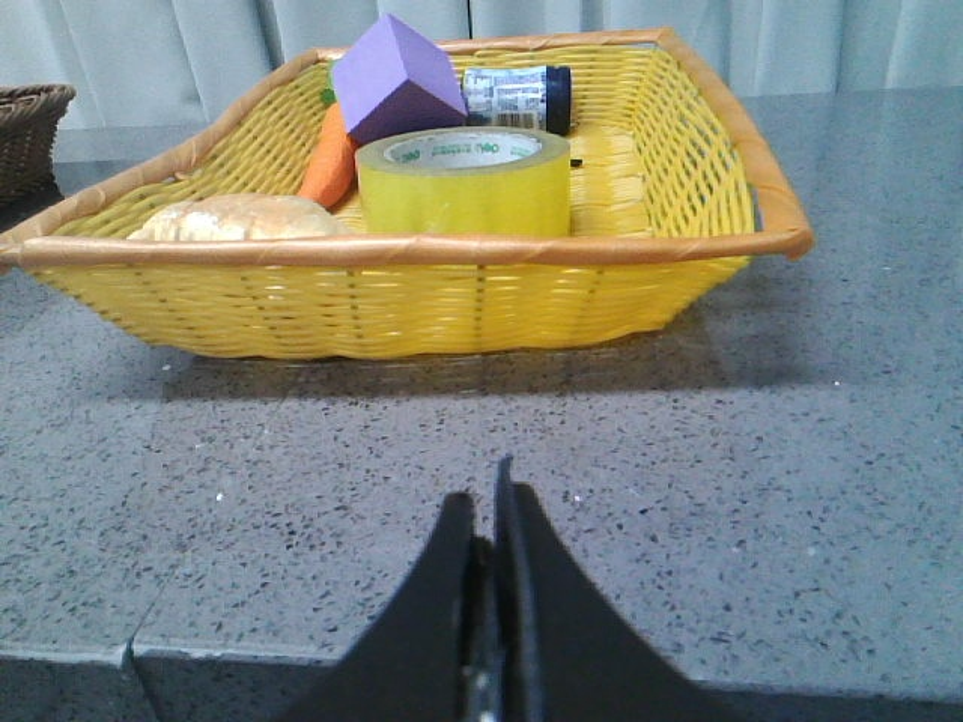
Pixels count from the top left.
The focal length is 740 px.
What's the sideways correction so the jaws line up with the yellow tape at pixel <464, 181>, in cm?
Left 1.1 centimetres
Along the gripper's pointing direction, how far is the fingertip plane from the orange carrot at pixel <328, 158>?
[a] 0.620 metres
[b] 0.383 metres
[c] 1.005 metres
b
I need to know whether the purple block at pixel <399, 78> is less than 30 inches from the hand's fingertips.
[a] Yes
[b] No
a
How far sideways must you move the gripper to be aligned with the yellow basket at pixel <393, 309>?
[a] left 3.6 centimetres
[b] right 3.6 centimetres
a
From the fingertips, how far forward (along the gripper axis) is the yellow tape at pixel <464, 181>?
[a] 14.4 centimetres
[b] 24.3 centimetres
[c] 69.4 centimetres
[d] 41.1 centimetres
b
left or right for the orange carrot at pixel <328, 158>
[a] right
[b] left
b
